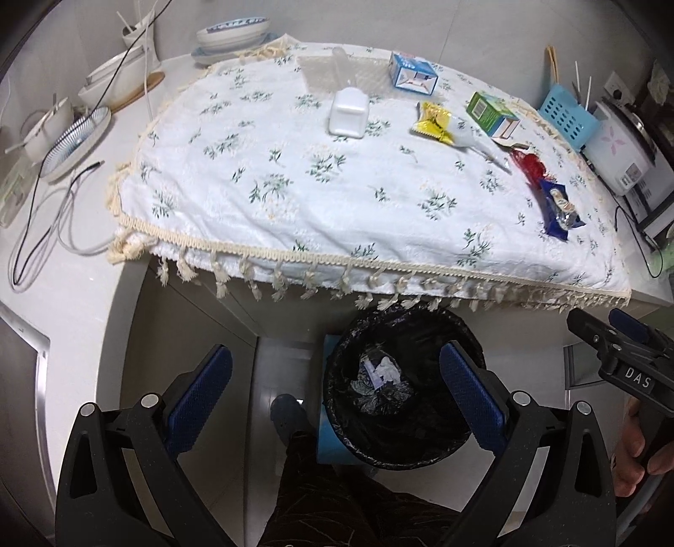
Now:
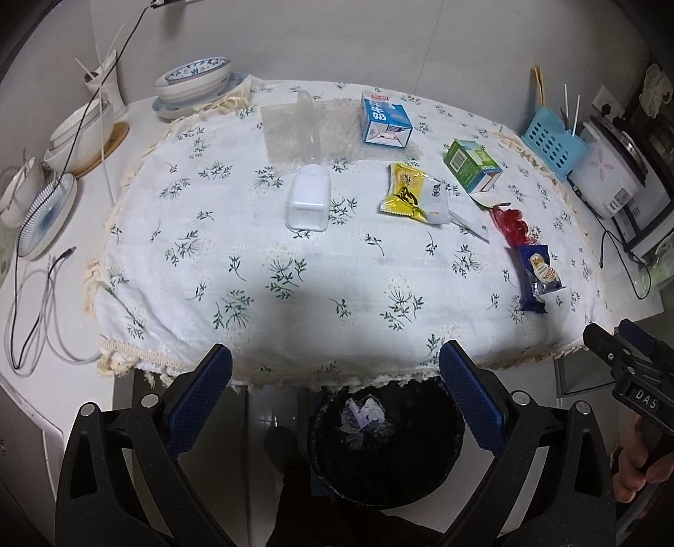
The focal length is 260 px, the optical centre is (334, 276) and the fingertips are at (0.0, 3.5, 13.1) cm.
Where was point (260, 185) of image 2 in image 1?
[300, 106]
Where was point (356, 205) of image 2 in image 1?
[390, 125]
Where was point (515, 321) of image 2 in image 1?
[542, 239]
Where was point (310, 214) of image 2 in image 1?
[351, 118]
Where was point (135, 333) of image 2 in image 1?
[160, 212]
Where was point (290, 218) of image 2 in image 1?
[330, 124]
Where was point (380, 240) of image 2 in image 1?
[413, 151]
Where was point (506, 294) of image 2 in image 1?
[531, 218]
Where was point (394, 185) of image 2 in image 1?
[423, 115]
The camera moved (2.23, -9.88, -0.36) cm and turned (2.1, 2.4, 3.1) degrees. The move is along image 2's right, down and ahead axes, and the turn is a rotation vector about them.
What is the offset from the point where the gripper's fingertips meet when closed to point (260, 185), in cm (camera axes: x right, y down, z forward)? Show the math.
Same point in image 1: (300, 106)
Lens distortion: too large to triangulate
Depth by eye: about 29.5 cm
Right of the camera: about -9.0 cm
Down from the camera: about -11.2 cm
From the fingertips = (right, down, depth) - fingertips = (-9.0, -11.2, 29.5) - (0.0, 3.5, 13.1) = (-9.0, -14.7, 16.4) cm
Between the fingers? no
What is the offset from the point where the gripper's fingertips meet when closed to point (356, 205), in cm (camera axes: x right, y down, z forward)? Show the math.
Same point in image 1: (390, 125)
Lens distortion: too large to triangulate
Depth by eye: about 29.6 cm
Right of the camera: about 2.6 cm
Down from the camera: about -8.4 cm
From the fingertips = (right, down, depth) - fingertips = (2.6, -8.4, 29.6) - (0.0, 3.5, 13.1) = (2.6, -11.9, 16.5) cm
Between the fingers? no
